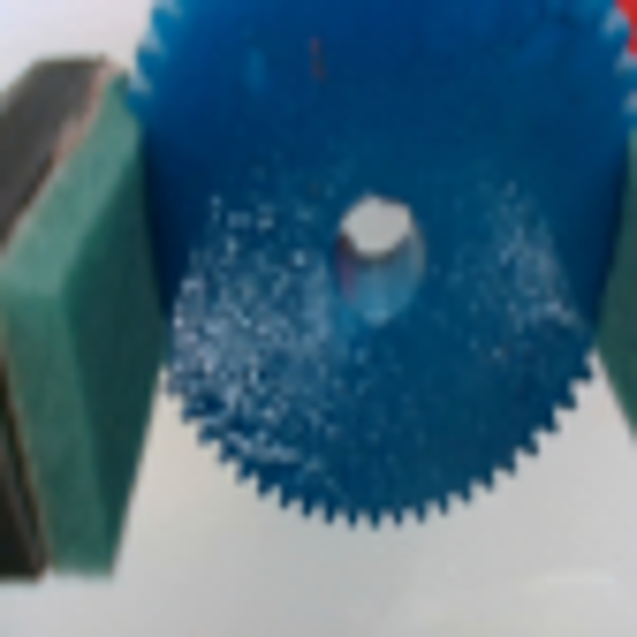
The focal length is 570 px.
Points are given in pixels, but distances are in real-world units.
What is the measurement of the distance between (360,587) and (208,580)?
0.09m

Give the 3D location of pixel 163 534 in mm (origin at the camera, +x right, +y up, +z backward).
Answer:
(-88, -120, -299)

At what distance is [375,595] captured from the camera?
316 mm

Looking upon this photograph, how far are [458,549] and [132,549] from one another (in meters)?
0.19

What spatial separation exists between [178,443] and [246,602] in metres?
0.11

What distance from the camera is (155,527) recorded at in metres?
0.30

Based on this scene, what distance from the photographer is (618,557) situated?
0.33 meters

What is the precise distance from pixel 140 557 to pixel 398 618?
0.515 feet

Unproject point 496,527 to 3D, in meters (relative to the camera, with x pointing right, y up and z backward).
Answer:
(0.102, -0.122, -0.316)

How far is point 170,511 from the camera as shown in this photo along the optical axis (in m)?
0.30

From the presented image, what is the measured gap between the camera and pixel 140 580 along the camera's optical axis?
306 millimetres

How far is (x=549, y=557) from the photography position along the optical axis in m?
0.32

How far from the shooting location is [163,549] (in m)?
0.30

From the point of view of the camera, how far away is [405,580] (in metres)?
0.32

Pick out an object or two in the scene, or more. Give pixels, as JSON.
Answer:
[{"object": "blue gear", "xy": [360, 246]}]
